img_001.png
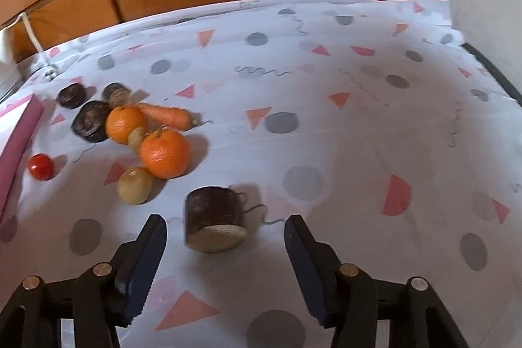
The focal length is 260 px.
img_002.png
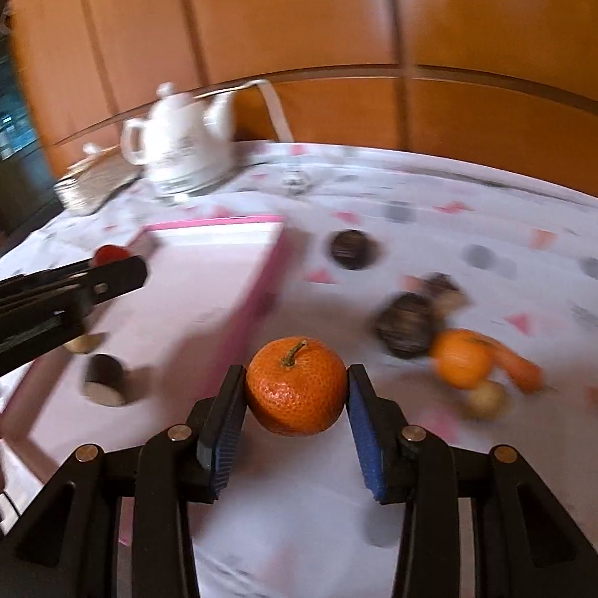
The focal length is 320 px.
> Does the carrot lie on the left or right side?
Right.
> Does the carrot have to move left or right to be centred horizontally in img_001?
Right.
